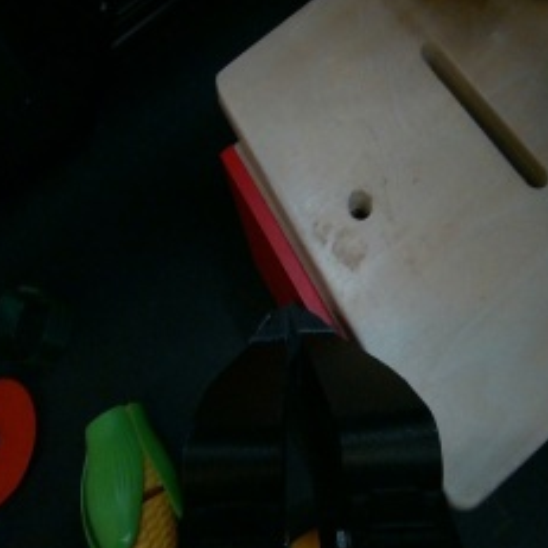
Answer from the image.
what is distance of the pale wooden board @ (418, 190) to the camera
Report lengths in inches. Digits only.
5.4

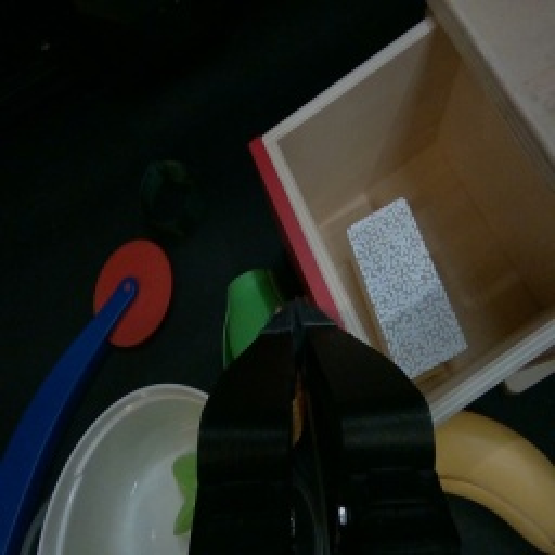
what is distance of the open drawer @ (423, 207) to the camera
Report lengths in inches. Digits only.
9.3

